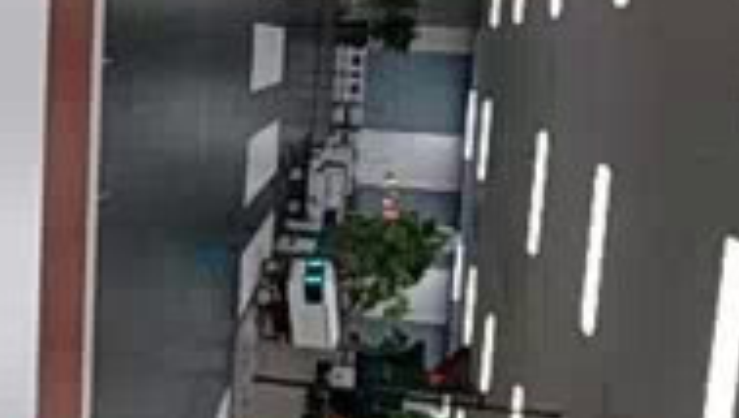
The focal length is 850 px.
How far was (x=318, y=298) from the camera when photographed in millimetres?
7480

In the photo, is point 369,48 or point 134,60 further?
point 369,48

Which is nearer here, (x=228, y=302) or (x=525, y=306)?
(x=228, y=302)

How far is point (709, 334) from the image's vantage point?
4523 millimetres

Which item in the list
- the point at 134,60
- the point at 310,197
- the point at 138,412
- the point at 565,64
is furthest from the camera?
the point at 310,197

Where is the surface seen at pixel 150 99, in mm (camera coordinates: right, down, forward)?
(-1037, -515, 3885)

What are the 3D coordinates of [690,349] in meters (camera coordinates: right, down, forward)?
(1.642, 0.720, 4.790)

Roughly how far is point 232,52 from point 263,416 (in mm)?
4170

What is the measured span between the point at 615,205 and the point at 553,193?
202.6 cm

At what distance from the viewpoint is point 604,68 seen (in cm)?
674.1

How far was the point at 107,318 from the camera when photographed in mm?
3517

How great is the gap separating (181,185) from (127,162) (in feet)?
3.297

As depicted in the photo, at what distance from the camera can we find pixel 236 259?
647.0 cm

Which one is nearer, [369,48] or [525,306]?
[525,306]

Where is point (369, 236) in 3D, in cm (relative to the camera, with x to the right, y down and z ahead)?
(-3.5, 29.1, 958.0)

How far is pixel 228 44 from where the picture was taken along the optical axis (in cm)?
560.9

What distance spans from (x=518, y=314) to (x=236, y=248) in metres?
4.004

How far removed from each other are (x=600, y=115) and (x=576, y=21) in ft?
4.322

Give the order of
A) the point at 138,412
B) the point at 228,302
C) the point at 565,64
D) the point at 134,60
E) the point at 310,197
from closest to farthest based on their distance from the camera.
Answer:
the point at 134,60, the point at 138,412, the point at 228,302, the point at 565,64, the point at 310,197

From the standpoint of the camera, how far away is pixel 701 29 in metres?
4.794

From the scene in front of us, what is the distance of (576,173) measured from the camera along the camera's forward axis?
739.1 centimetres

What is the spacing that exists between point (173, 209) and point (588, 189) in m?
3.730

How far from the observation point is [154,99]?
3.936 metres
